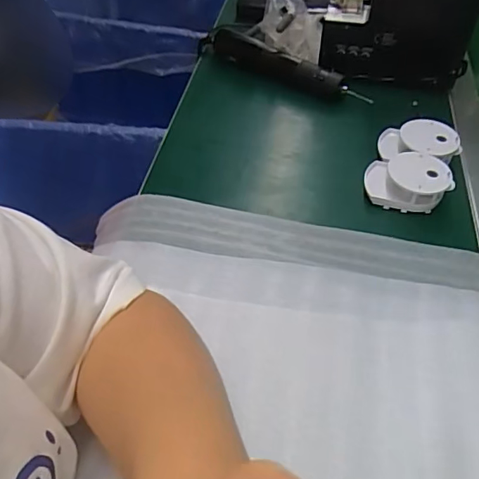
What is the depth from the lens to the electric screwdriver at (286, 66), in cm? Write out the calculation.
Opposite edges: (204, 37), (373, 102)
True size across the view: about 24.5 cm
Size in the image = sqrt((373 - 204)^2 + (102 - 37)^2) = 181 px
Focal length: about 500 px
Depth = focal length * true size / size in the image = 500 * 24.5 / 181 = 67.7 cm
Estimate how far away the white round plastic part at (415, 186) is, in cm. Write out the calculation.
Opposite edges: (363, 183), (455, 183)
True size across the view: about 9.6 cm
Size in the image = 455 - 363 = 92 px
Depth = focal length * true size / size in the image = 500 * 9.6 / 92 = 52.2 cm
